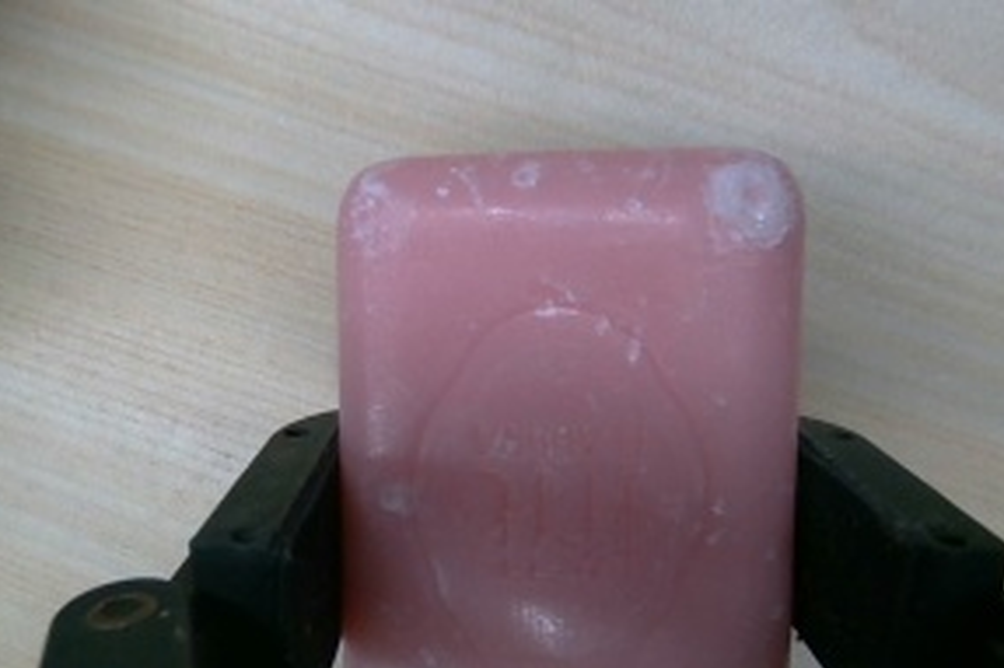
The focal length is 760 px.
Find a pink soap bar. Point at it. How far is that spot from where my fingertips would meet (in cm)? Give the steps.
Where the fingertips would meet: pixel (552, 463), depth: about 11.2 cm
Pink soap bar: pixel (568, 480), depth: about 8.0 cm
Ahead = object depth - fingertip depth = 8.0 - 11.2 = -3.2 cm
Right of the fingertips: about -0.1 cm
Down from the fingertips: about 0.0 cm
Straight-line distance = sqrt(ahead^2 + right^2 + down^2) = sqrt((-3.2)^2 + (-0.1)^2 + 0.0^2) = 3.2 cm
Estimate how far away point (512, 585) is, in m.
0.083
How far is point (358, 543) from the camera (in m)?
0.086
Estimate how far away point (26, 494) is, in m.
0.156
